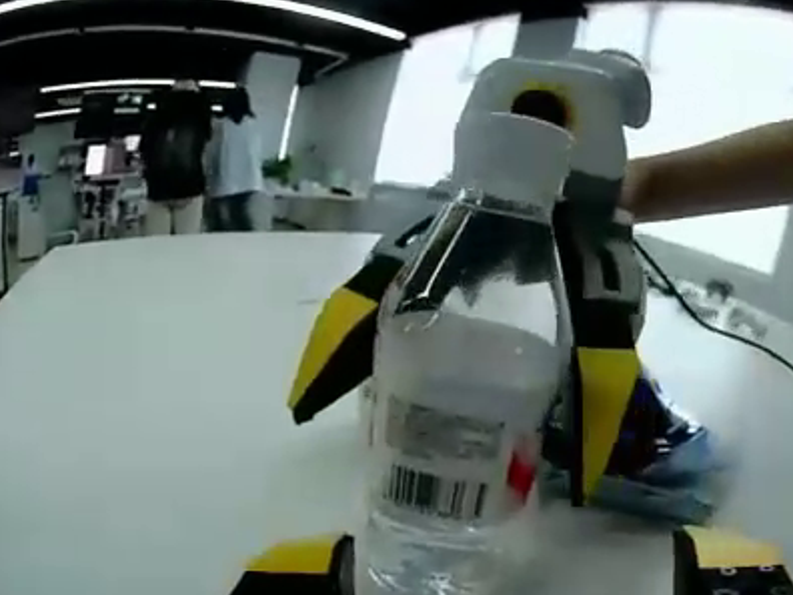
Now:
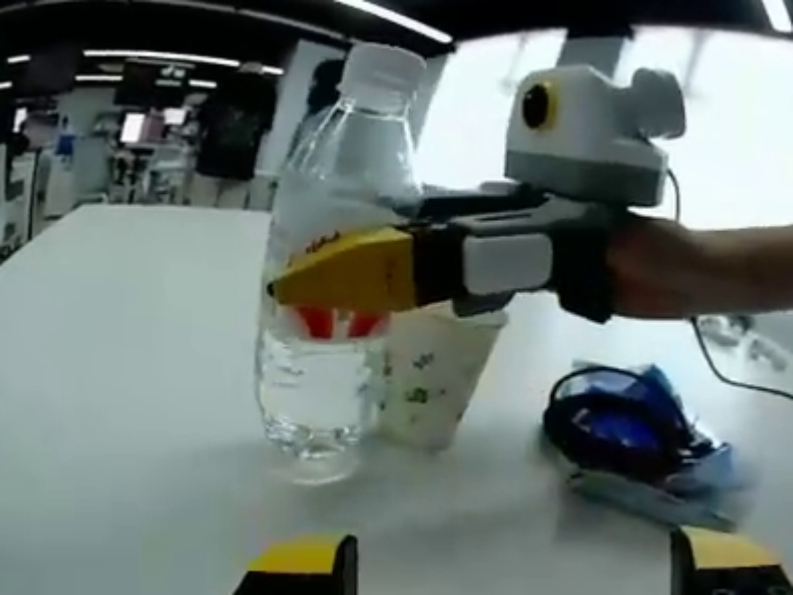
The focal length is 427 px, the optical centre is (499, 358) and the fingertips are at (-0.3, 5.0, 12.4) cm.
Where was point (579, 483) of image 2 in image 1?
[559, 483]
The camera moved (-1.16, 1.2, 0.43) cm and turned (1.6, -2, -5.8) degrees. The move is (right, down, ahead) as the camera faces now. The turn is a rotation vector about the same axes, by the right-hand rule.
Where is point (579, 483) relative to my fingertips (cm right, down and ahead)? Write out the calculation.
Same point in image 1: (559, 483)
Lens distortion: small
Without the rotation = (559, 483) rotated by (-1.6, 2, 5.8) degrees = (561, 503)
Disparity in y = 503 − 483 = 20 px
Pixels from centre = 503 − 358 = 145 px
Depth = (focal length × move down − pixels from centre × move ahead) / disparity = (427 × 1.2 − 145 × 0.43) / 20 = (512.4 − 62.35) / 20 = 450.05 / 20 = 22.5 cm
Right of the camera ≈ 4.4 cm
Down from the camera ≈ 6.9 cm
Offset = (right, down, depth) − fingertips = (4.4, 6.9, 22.5) − (-0.3, 5.0, 12.4) = (4.7, 1.9, 10.1) cm
Would the fingertips close on that exact spot? no
